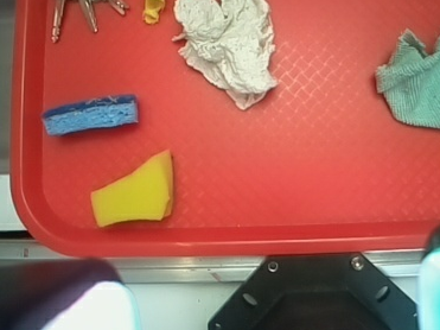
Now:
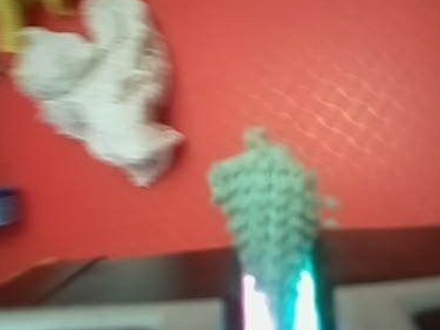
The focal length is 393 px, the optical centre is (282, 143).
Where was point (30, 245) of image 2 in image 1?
[148, 139]
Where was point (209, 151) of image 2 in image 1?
[292, 94]
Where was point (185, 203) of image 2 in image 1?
[271, 125]
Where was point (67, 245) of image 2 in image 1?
[179, 142]
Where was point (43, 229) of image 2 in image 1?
[160, 130]
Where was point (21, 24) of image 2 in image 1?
out of view
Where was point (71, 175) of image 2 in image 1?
[187, 94]
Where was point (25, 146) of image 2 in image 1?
[150, 69]
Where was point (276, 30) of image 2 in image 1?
[344, 24]
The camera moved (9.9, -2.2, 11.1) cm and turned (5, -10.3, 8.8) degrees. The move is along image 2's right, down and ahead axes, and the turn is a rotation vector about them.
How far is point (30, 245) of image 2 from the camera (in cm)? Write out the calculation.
Same point in image 1: (148, 139)
Lens distortion: too large to triangulate
Depth ≈ 21.9 cm
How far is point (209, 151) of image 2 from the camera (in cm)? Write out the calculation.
Same point in image 1: (292, 94)
Lens distortion: small
Without the rotation = (292, 94) rotated by (-5, 10.3, -8.8) degrees = (358, 121)
Disparity in x = 358 − 209 = 149 px
Pixels from centre = 358 − 282 = 76 px
Depth = (focal length × move right − pixels from centre × move ahead) ÷ disparity = (393 × 9.9 − 76 × 11.1) ÷ 149 = (3890.7 − 843.6) ÷ 149 = 3047.1 ÷ 149 = 20.5 cm
